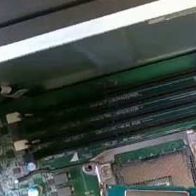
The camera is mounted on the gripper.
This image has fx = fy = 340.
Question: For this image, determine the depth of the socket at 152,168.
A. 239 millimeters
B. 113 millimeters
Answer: A

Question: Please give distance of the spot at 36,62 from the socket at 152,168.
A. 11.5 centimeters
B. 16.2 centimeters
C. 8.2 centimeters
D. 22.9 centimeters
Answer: A

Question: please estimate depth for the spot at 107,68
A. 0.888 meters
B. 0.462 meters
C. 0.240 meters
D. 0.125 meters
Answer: C

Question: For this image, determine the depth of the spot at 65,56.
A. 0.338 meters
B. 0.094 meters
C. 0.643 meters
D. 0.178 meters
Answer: D

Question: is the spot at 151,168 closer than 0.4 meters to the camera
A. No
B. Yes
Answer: B

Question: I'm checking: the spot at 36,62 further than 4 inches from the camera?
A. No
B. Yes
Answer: B

